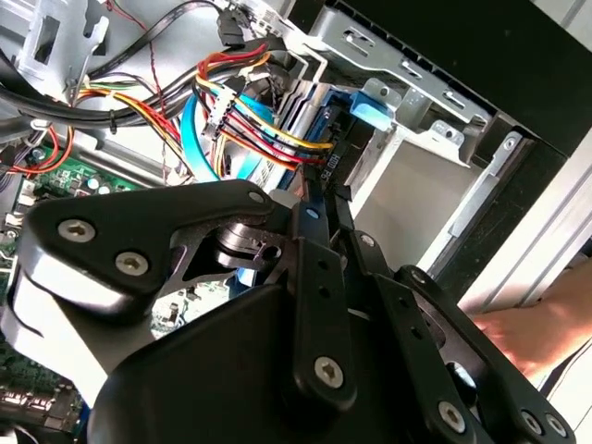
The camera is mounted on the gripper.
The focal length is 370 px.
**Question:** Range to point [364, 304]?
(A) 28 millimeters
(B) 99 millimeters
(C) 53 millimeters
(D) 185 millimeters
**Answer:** (B) 99 millimeters

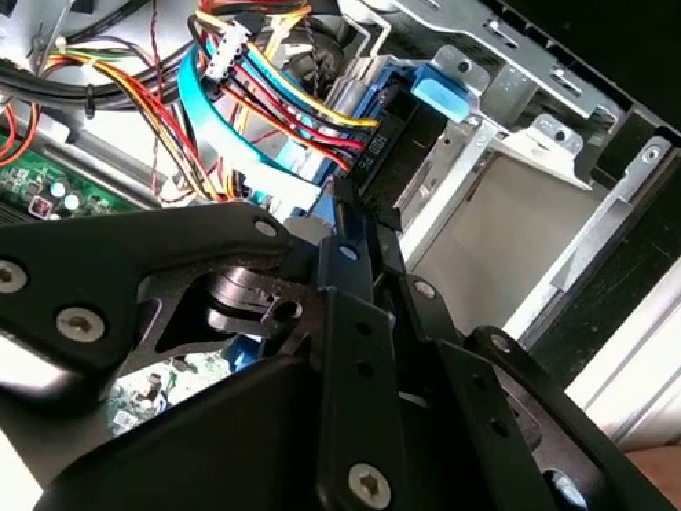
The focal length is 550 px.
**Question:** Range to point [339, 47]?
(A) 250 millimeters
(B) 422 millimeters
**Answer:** (A) 250 millimeters

